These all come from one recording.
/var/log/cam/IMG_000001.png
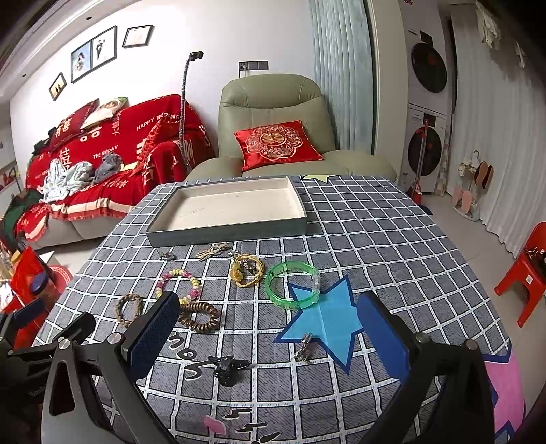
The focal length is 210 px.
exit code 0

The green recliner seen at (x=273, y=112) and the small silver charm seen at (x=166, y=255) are 1.25 meters apart.
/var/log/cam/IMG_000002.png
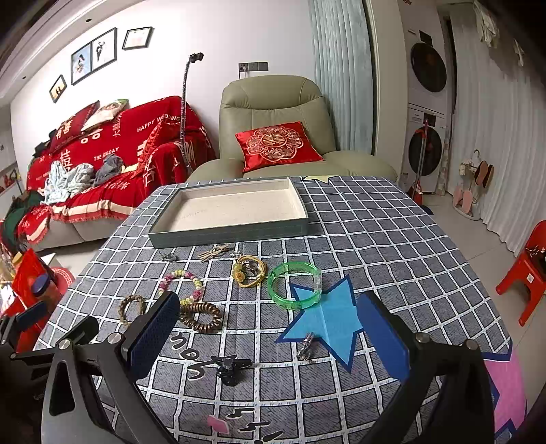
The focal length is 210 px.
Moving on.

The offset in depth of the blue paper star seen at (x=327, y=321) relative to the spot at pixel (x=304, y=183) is -0.35 meters.
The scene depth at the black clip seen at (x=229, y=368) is 0.17 meters.
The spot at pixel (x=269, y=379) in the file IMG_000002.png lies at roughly 0.17 meters from the camera.
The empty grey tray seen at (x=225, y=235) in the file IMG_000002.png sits 0.35 meters from the camera.
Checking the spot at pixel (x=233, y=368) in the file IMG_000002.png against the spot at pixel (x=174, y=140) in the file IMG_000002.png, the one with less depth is the spot at pixel (x=233, y=368) in the file IMG_000002.png.
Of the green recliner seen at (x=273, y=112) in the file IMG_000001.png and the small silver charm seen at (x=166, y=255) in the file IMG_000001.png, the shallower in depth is the small silver charm.
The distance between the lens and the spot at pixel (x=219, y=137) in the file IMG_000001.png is 1.31 meters.
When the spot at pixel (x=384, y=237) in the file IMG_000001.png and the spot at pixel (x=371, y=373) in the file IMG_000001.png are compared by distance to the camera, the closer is the spot at pixel (x=371, y=373) in the file IMG_000001.png.
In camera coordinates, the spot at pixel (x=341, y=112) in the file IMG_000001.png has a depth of 1.22 meters.
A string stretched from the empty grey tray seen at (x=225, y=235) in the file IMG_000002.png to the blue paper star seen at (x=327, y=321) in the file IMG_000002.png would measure 0.22 meters.
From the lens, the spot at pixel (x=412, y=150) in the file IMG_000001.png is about 1.41 meters away.
